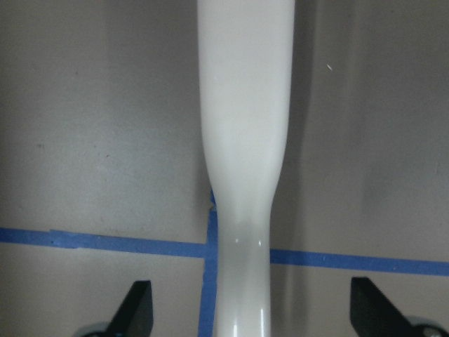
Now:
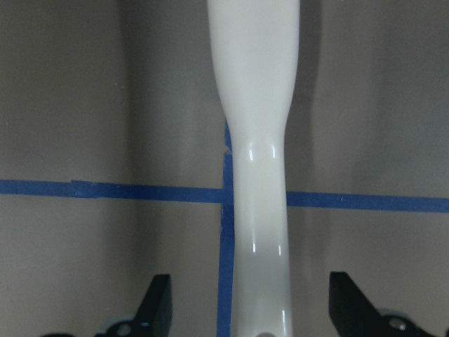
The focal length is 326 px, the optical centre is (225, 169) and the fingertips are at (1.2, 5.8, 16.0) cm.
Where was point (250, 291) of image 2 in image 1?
out of view
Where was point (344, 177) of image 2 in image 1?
[329, 237]
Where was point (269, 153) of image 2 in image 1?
[255, 223]
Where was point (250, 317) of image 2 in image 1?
out of view
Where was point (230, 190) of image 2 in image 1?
[214, 246]
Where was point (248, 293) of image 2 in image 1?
out of view
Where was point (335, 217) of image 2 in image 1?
[316, 276]
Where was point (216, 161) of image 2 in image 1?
[201, 217]
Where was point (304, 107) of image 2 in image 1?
[291, 168]
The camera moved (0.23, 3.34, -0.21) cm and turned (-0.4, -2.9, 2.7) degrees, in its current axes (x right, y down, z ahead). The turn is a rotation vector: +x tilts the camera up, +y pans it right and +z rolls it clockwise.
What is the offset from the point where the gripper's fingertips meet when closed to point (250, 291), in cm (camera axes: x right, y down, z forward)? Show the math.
Match in image 1: out of view, so can't triangulate
Estimated depth ≈ 14.8 cm
Right of the camera = (x - centre x) · depth / focal length = (250 - 225) · 14.8 / 326 = 1.1 cm
Down from the camera = (y - centre y) · depth / focal length = (291 - 169) · 14.8 / 326 = 5.5 cm
Offset = (right, down, depth) - fingertips = (1.1, 5.5, 14.8) - (1.2, 5.8, 16.0) = (-0.1, -0.3, -1.2) cm
Would closing now pinch that exact spot? yes
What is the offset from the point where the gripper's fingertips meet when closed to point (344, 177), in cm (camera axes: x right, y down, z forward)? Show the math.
Match in image 1: (329, 237)
Lens distortion: small
Corrected for the turn = (329, 237) rotated by (0.4, 2.9, -2.7) degrees = (350, 230)
Disparity in y = 230 - 177 = 53 px
Pixels from centre = 230 - 169 = 61 px
Depth = (focal length · move down - pixels from centre · move ahead) / disparity = (326 · 3.34 - 61 · (-0.21)) / 53 = (1088.84 - (-12.81)) / 53 = 1101.65 / 53 = 20.8 cm
Right of the camera = (x - centre x) · depth / focal length = (344 - 225) · 20.8 / 326 = 7.6 cm
Down from the camera = (y - centre y) · depth / focal length = (177 - 169) · 20.8 / 326 = 0.5 cm
Offset = (right, down, depth) - fingertips = (7.6, 0.5, 20.8) - (1.2, 5.8, 16.0) = (6.4, -5.3, 4.8) cm
Would closing now pinch that exact spot? no
